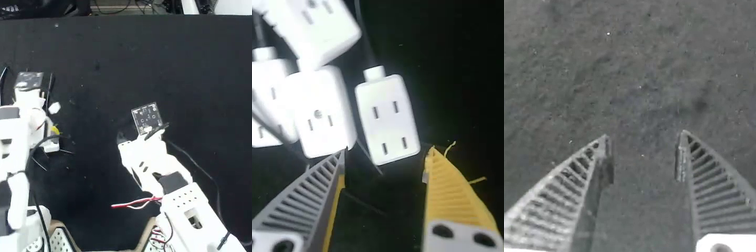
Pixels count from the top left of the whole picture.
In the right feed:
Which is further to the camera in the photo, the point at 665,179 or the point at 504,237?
the point at 665,179

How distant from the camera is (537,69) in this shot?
20.9 centimetres

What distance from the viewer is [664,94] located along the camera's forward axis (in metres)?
0.19

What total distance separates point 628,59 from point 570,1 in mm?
64

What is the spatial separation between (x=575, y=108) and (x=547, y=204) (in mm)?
105

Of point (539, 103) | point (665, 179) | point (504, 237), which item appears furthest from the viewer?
point (539, 103)

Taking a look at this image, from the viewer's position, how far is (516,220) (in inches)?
3.63

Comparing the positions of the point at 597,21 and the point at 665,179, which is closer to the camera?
the point at 665,179

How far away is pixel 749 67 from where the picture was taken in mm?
195

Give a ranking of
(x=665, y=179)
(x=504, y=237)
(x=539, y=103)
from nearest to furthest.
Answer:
(x=504, y=237) → (x=665, y=179) → (x=539, y=103)

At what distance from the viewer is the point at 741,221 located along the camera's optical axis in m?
0.09

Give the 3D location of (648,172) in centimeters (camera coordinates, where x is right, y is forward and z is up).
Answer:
(1.0, 18.0, -2.5)

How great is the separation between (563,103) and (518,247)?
0.404ft

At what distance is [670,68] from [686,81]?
0.01 metres

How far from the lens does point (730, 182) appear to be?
0.10 meters

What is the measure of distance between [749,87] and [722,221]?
0.392ft

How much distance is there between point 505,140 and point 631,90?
7.9 cm

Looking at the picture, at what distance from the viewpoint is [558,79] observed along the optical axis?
0.20 meters

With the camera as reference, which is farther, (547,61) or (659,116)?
(547,61)

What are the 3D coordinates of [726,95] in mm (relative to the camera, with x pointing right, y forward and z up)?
(57, 190, 18)

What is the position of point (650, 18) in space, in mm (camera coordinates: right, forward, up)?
(13, 214, 71)

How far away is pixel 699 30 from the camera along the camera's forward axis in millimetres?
207

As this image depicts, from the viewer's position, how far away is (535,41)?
0.22 meters
